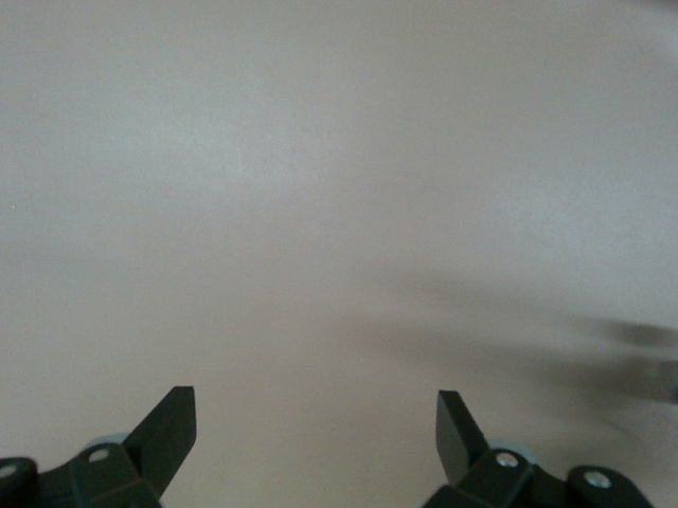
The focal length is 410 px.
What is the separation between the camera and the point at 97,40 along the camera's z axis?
57.3cm

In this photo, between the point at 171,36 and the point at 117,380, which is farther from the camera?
the point at 117,380

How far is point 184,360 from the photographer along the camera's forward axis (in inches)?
24.38

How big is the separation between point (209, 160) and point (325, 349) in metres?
0.325

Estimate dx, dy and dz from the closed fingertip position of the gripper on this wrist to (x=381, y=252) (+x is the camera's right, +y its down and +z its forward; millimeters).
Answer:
(68, -71, 436)

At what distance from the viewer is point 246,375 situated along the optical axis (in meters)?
0.621

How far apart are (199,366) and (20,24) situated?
545 mm

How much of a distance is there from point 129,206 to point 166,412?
54.7 centimetres

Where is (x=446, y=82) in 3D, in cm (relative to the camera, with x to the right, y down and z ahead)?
(14.7, -24.9, 57.5)

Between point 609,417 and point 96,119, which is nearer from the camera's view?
point 96,119

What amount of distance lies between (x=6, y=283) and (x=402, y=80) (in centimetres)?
65.3

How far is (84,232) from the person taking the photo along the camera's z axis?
1.970 ft

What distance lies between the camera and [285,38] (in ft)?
1.874

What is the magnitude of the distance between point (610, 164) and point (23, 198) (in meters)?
0.854

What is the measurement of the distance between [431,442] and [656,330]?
376mm

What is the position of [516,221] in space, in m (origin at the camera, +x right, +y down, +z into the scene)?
(0.253, -0.054, 0.594)

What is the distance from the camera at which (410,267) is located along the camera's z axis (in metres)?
0.602

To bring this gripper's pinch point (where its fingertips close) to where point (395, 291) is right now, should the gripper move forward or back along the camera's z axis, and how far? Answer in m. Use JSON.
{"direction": "forward", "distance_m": 0.441}

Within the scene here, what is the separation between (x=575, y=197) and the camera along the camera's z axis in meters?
0.590

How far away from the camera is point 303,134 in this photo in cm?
58.4

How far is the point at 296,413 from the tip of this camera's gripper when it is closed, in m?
0.498

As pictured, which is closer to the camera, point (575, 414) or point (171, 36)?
point (171, 36)

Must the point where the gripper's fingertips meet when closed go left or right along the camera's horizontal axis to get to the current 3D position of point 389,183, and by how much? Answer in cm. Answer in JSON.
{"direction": "right", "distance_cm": 7.8}

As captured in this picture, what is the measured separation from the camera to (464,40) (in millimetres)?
569

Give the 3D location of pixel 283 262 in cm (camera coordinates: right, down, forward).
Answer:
(-8.6, 0.6, 60.3)
